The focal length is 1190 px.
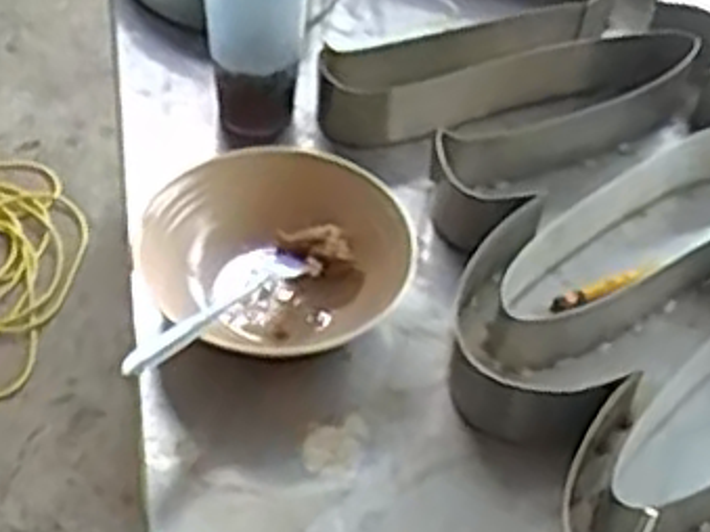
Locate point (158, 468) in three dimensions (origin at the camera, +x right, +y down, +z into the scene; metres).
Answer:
(-0.111, 0.114, 0.671)

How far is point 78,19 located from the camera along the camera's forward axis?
212.0 centimetres

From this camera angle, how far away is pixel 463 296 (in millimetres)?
788

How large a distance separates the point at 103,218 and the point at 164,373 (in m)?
1.148

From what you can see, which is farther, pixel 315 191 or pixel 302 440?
pixel 315 191

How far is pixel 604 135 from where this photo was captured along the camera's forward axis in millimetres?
864

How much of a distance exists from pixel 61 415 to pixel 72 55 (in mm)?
764

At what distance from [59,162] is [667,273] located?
4.546 feet

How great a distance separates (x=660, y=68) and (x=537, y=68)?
9.2 centimetres

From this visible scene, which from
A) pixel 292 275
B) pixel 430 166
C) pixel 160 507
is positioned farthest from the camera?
pixel 430 166

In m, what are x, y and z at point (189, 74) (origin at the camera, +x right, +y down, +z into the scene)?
(-0.127, -0.147, 0.908)

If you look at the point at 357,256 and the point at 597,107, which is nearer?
the point at 357,256

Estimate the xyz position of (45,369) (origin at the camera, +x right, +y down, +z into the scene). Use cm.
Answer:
(-43.0, 14.4, 163.2)

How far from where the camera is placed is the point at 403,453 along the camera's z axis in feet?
2.263

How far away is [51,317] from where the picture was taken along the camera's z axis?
66.05 inches

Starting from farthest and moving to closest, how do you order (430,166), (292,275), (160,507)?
1. (430,166)
2. (292,275)
3. (160,507)

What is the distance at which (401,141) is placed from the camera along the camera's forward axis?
860 millimetres

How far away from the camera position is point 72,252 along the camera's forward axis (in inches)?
68.91

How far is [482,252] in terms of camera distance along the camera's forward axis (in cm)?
78.0

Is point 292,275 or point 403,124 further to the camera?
point 403,124

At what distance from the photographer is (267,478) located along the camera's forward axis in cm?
67.3

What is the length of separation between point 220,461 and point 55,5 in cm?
166.8

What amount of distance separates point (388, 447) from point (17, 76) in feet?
5.210
